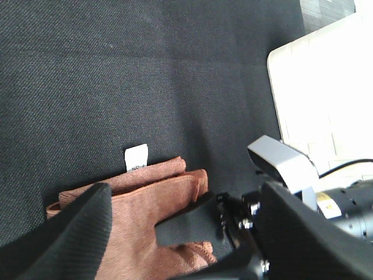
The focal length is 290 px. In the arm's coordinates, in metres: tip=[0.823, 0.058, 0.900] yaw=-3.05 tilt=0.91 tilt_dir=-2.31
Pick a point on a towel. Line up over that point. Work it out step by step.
Towel: pixel (146, 204)
Going straight down, the gripper lands at: (41, 192)
Offset right in the picture: about 0.102 m
Offset up in the picture: about -0.012 m
Picture right, in the arm's axes = (cos(yaw), sin(yaw)) = (cos(-3.05), sin(-3.05)) = (-0.996, -0.091)
Picture up, in the arm's axes = (-sin(yaw), cos(yaw)) = (0.091, -0.996)
Move = offset right * picture right + offset up * picture up = 0.102 * (-0.996, -0.091) + (-0.012) * (0.091, -0.996) = (-0.103, 0.003) m
Target = tip + move = (0.823, 0.058) + (-0.103, 0.003) = (0.720, 0.061) m
Distance to move = sqrt((-0.103)^2 + 0.003^2) = 0.103 m
Lined up before the move (within 0.02 m)? 0.103 >= 0.02, so no
